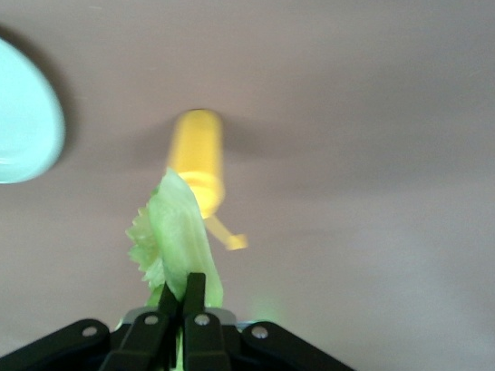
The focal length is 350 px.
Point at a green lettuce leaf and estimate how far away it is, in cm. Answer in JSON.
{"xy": [170, 248], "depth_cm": 14.5}
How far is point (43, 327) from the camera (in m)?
0.67
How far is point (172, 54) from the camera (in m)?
0.38
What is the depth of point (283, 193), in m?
0.48
